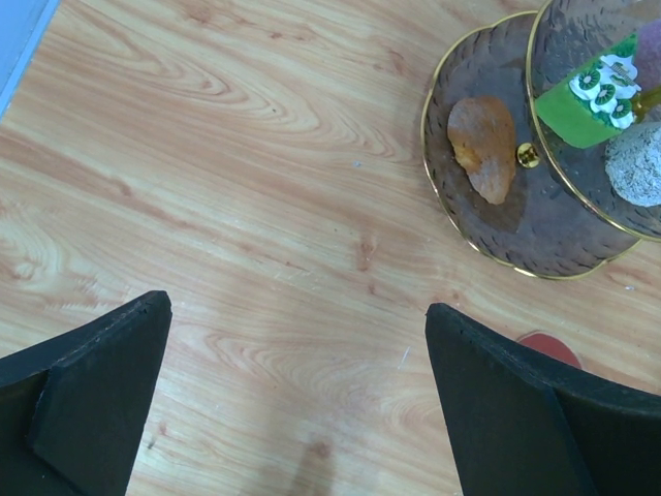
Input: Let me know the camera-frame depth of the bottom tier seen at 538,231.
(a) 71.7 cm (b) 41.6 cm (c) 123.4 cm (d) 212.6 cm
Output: (b) 41.6 cm
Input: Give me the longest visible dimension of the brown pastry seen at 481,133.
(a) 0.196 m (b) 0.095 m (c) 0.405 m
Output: (b) 0.095 m
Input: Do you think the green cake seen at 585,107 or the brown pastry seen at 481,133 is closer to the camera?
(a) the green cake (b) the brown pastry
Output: (a) the green cake
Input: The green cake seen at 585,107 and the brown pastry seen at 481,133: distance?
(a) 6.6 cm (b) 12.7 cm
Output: (b) 12.7 cm
